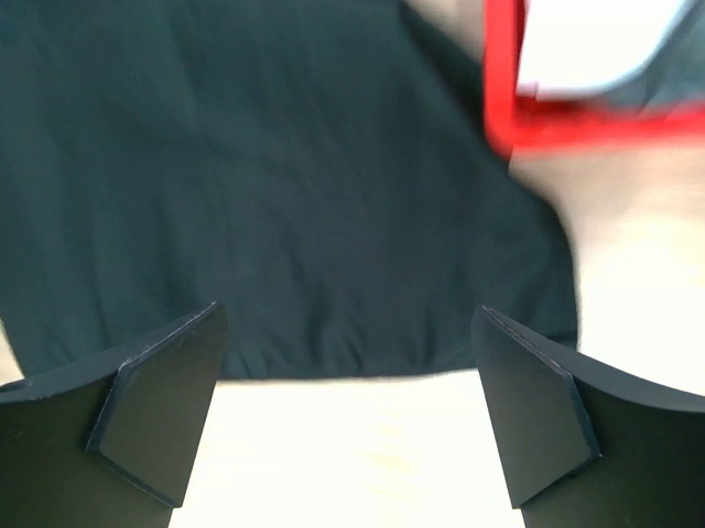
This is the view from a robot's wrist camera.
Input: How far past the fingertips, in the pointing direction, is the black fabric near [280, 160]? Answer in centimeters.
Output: 19.8 centimeters
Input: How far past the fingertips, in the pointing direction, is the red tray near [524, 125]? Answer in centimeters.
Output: 10.6 centimeters
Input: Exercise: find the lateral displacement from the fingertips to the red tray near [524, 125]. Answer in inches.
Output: right by 3.4 inches
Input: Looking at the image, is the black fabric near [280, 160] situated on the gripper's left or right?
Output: left
